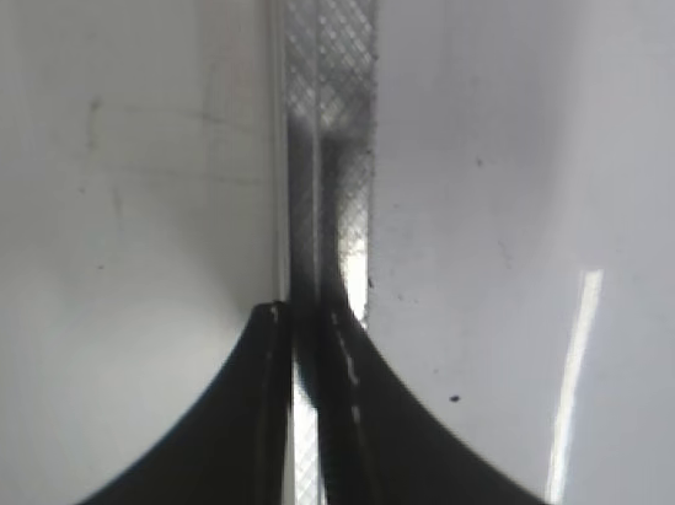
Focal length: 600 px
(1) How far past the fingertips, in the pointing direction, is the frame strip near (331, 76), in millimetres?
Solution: 11 millimetres.
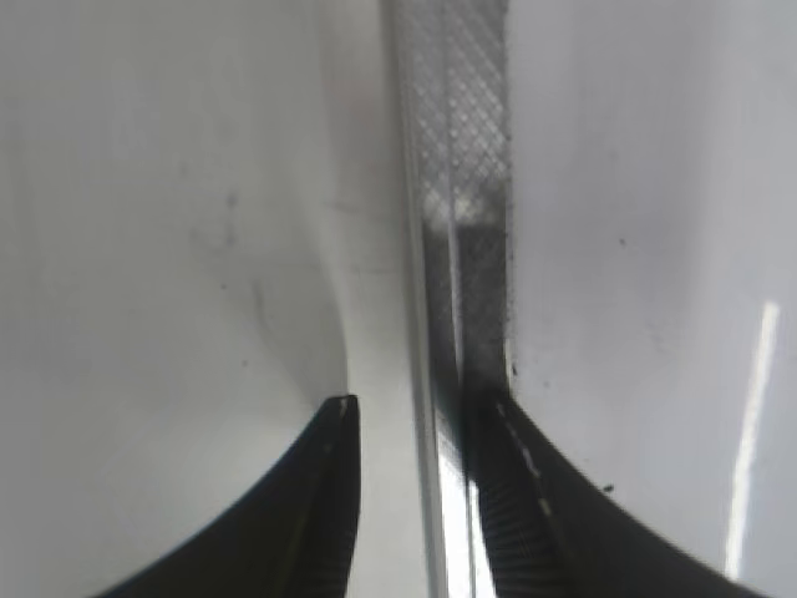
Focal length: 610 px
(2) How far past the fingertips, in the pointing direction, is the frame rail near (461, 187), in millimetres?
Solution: 12 millimetres.
